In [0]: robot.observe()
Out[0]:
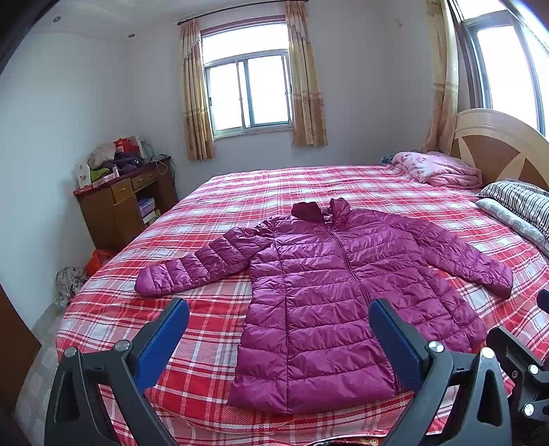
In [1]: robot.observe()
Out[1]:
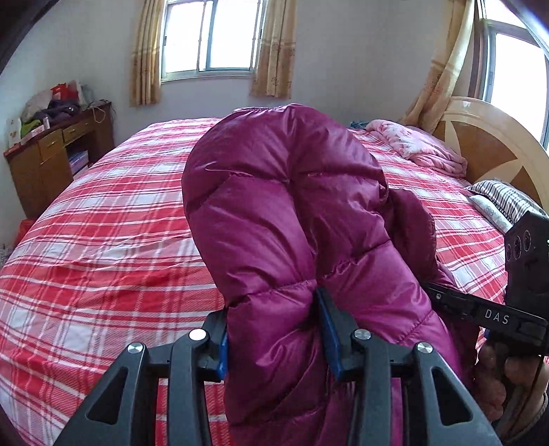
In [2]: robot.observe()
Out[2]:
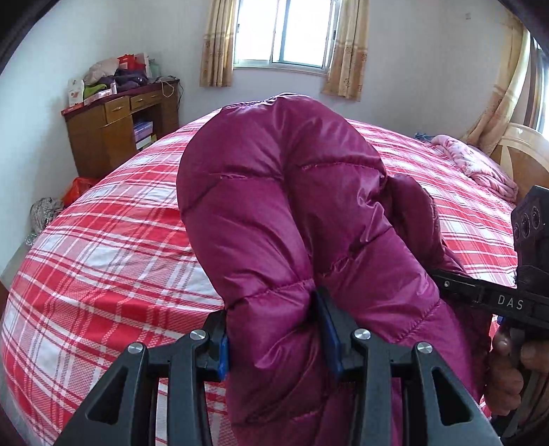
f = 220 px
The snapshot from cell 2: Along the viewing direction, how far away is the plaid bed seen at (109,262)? It's about 207 millimetres away.
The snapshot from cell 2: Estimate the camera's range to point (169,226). The camera is 275 millimetres from point (169,226).
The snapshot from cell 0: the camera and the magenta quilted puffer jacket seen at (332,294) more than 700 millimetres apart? no
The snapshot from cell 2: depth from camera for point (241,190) It's roughly 111 millimetres from the lens.
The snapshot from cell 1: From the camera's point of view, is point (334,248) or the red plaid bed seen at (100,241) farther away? the red plaid bed seen at (100,241)
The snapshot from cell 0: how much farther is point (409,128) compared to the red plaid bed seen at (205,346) 1679 millimetres.
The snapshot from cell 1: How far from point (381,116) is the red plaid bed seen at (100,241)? Roughly 2551 millimetres in a straight line.
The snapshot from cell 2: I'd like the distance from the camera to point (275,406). Looks like 75 millimetres.
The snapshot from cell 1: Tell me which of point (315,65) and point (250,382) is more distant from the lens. The more distant is point (315,65).
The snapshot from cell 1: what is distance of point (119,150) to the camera 679 millimetres or so.
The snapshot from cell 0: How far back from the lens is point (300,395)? Approximately 204 millimetres.
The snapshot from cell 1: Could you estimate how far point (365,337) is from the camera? Approximately 71 millimetres.
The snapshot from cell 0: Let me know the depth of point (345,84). Roughly 1894 millimetres from the viewpoint.
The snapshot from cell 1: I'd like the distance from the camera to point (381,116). Looks like 1978 millimetres.
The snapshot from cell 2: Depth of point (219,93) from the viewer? 1853 millimetres.
